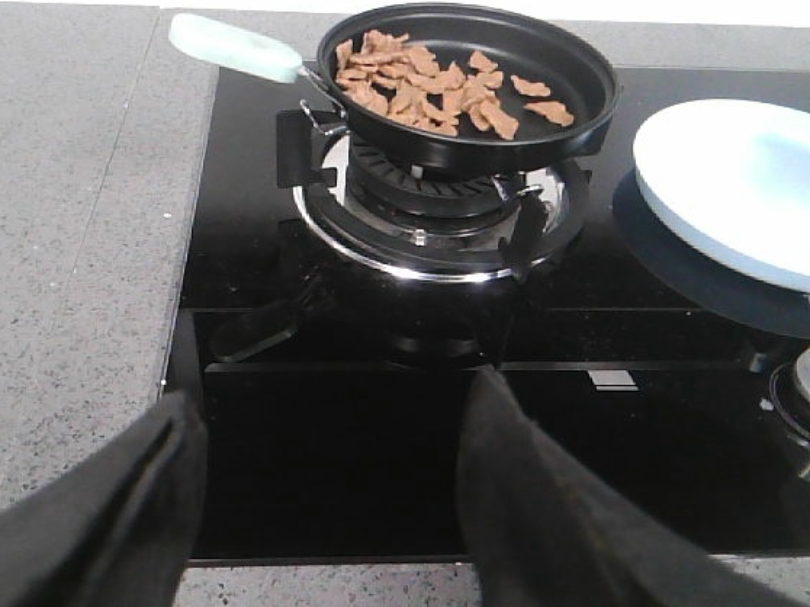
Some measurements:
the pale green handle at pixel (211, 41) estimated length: 6.3 centimeters
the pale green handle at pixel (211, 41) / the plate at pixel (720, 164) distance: 34.1 centimeters
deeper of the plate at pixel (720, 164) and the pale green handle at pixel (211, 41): the plate
